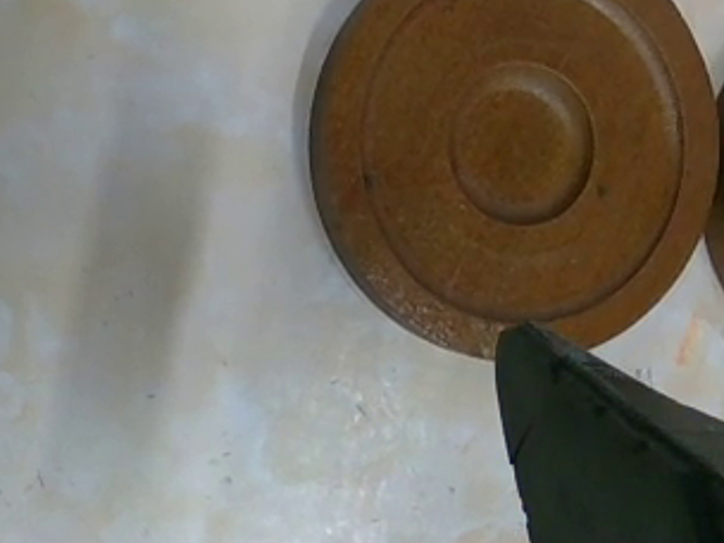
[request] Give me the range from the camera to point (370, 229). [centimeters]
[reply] Maybe 22.7 cm.
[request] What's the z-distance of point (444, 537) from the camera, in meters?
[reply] 0.249 m, roughly.
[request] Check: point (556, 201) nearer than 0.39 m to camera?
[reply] Yes.
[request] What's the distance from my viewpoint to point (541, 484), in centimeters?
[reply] The depth is 13.6 cm.
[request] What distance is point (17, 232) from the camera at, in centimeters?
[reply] 20.6 cm, roughly.
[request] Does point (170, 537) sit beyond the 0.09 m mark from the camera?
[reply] Yes.
